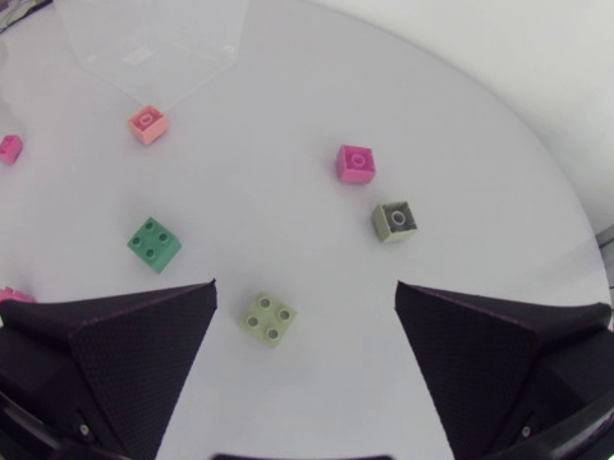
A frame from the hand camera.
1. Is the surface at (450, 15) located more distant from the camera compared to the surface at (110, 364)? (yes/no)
Yes.
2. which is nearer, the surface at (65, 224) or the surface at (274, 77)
The surface at (65, 224).
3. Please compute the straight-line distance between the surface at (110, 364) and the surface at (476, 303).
~85 mm
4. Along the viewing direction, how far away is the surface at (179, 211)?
I'd say 238 mm.
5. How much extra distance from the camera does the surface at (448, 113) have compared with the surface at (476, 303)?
Around 316 mm, I think.
